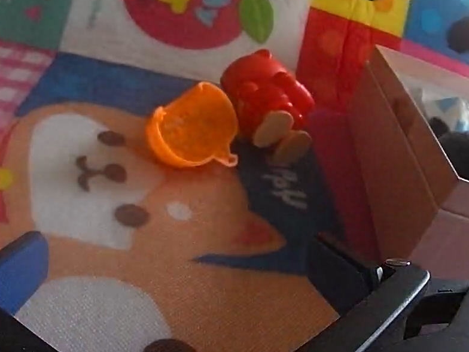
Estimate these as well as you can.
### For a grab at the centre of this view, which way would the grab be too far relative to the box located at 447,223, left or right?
left

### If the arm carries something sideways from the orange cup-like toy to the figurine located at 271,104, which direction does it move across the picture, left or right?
right

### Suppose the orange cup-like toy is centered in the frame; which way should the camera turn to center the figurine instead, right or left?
right

